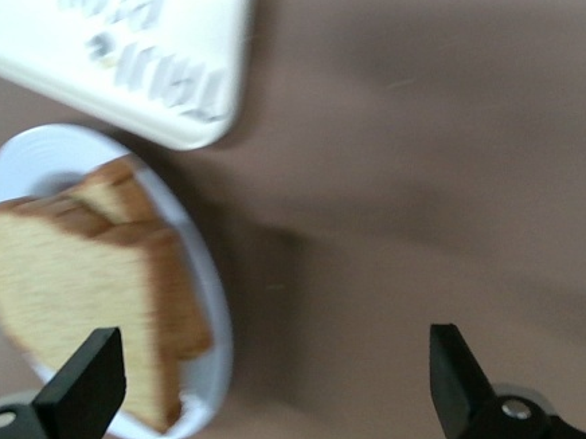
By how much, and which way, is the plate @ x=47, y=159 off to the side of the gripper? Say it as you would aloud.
left fifteen centimetres
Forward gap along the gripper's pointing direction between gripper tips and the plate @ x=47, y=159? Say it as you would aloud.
seventeen centimetres
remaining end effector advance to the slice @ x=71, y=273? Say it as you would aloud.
eleven centimetres
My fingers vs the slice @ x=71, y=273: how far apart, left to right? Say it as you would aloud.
left eleven centimetres
